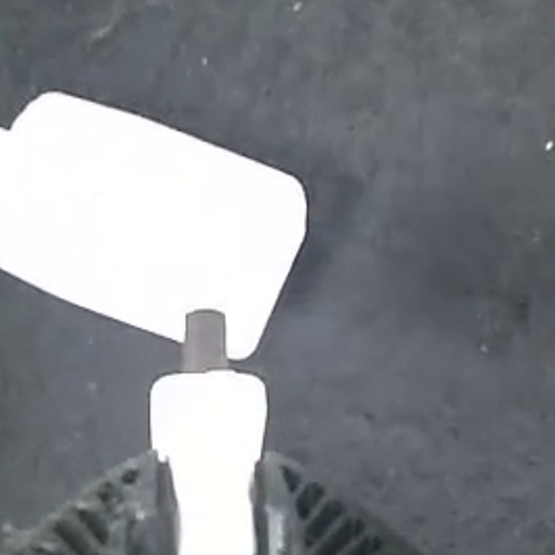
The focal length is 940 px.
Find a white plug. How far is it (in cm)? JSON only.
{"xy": [122, 213], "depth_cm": 14.8}
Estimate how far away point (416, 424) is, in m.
0.188
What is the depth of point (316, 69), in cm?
15.5
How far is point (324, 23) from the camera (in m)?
0.152
